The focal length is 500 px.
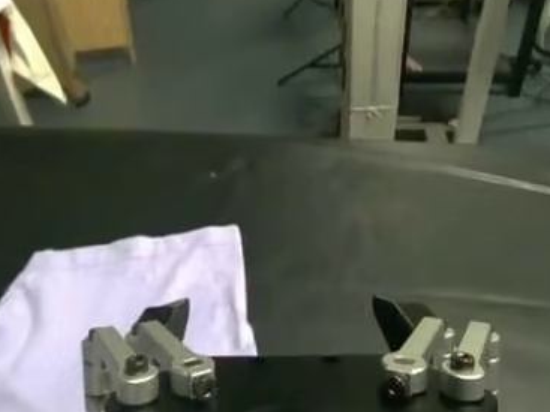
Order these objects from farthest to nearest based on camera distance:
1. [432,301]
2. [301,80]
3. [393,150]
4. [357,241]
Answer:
1. [301,80]
2. [393,150]
3. [357,241]
4. [432,301]

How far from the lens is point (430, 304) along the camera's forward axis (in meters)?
0.309

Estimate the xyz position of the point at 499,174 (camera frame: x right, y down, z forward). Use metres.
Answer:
(0.182, -0.026, 0.405)

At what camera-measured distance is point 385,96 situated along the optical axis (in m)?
1.165

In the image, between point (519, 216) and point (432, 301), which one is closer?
point (432, 301)

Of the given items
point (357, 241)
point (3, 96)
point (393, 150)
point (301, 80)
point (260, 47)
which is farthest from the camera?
point (260, 47)

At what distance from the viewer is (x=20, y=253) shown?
356 millimetres

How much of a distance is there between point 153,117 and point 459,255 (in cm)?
202.0

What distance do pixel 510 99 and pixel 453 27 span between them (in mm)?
919

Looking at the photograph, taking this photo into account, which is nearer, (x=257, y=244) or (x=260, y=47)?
(x=257, y=244)

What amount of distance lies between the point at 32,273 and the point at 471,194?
13.02 inches

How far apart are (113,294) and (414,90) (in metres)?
2.192

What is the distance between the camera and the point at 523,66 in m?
2.078

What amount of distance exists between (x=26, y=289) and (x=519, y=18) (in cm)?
302.2

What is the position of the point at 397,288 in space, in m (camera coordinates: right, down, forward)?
(0.079, 0.053, 0.321)

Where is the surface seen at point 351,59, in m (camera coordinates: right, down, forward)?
(0.173, -0.334, 1.118)

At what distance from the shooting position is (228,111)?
2204 mm

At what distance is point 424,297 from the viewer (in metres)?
0.314

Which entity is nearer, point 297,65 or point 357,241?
point 357,241

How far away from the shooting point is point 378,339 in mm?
292

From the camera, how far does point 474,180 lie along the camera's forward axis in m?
0.401

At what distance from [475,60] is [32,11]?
175.3cm

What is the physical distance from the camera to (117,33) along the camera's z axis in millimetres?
2463
